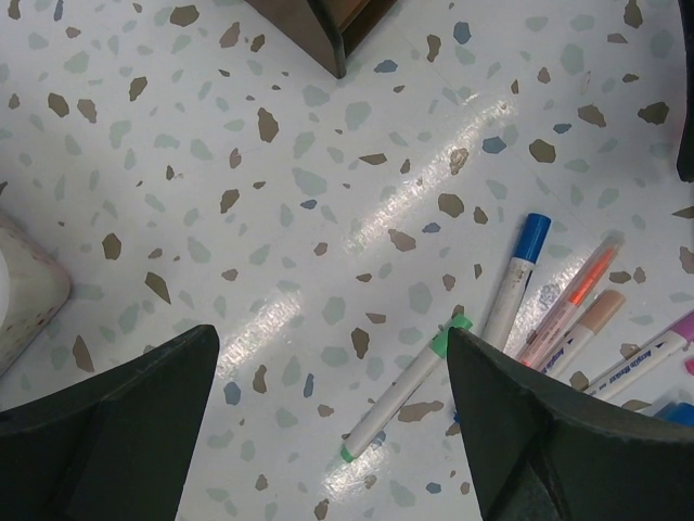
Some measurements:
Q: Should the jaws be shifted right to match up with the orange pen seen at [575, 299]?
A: Yes
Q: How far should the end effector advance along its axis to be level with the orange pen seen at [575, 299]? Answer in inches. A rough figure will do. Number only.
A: 3
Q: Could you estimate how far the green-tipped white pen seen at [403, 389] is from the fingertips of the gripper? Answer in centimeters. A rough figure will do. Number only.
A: 15
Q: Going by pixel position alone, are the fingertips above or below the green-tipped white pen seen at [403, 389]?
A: Above
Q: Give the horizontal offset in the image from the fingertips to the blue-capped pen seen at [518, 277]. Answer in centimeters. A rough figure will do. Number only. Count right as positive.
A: +11
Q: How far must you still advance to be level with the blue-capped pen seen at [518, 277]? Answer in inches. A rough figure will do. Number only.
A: 4
